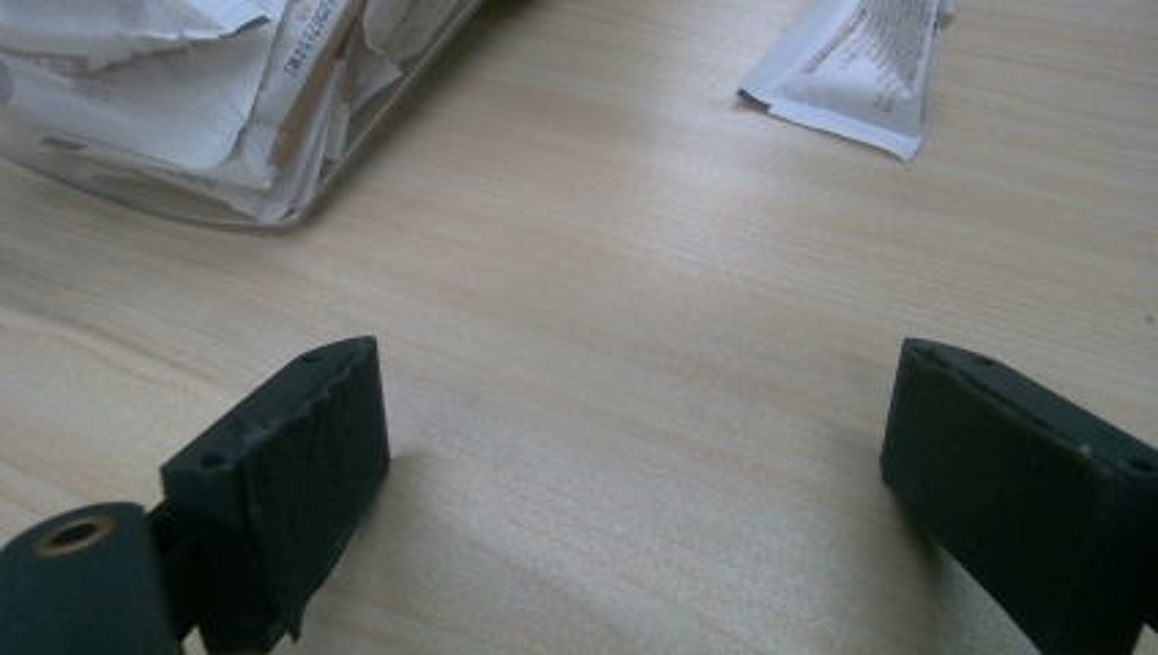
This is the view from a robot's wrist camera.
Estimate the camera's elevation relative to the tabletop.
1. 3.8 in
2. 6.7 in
1
